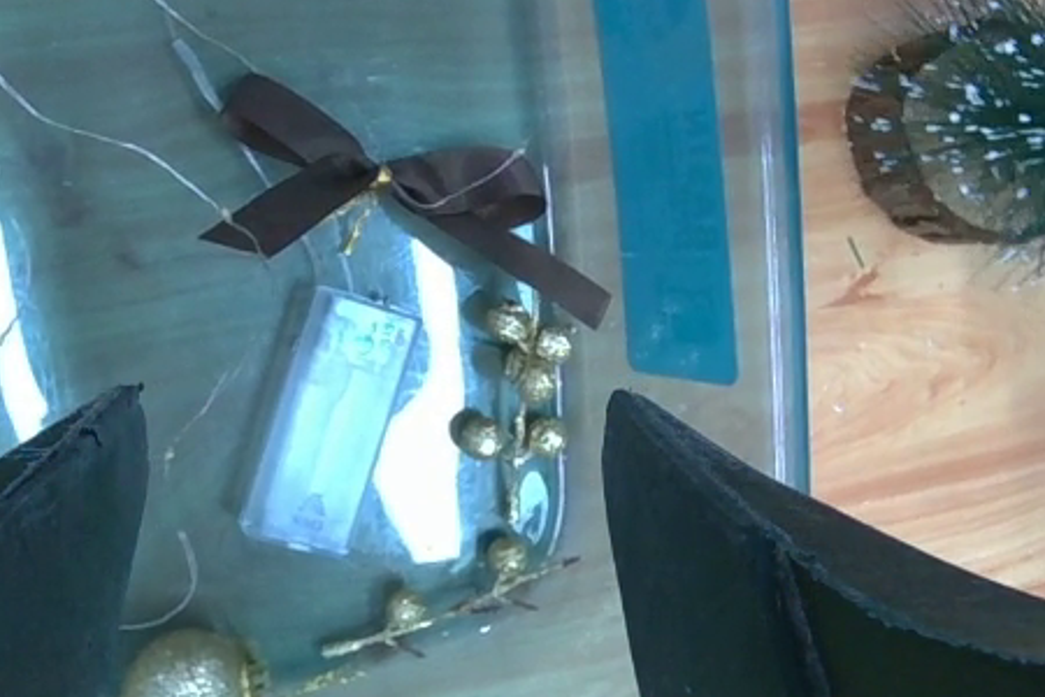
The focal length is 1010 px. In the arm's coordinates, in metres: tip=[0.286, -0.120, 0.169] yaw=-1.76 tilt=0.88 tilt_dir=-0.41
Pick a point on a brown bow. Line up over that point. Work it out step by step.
Brown bow: at (379, 182)
Spot straight below the gripper: (235, 325)
Error right in the picture ≈ 0.041 m
Error up in the picture ≈ 0.043 m
Picture right, in the arm's axes = (cos(yaw), sin(yaw)) = (cos(-1.76), sin(-1.76)) = (-0.188, -0.982)
Picture up, in the arm's axes = (-sin(yaw), cos(yaw)) = (0.982, -0.188)
Move = error right × picture right + error up × picture up = 0.041 × (-0.188, -0.982) + 0.043 × (0.982, -0.188) = (0.035, -0.048) m
New position = tip + move = (0.286, -0.120) + (0.035, -0.048) = (0.321, -0.168) m
Length of the move = √(0.035² + (-0.048)²) = 0.059 m
Already lined up (within 0.02 m)? 0.059 ≥ 0.02, so no
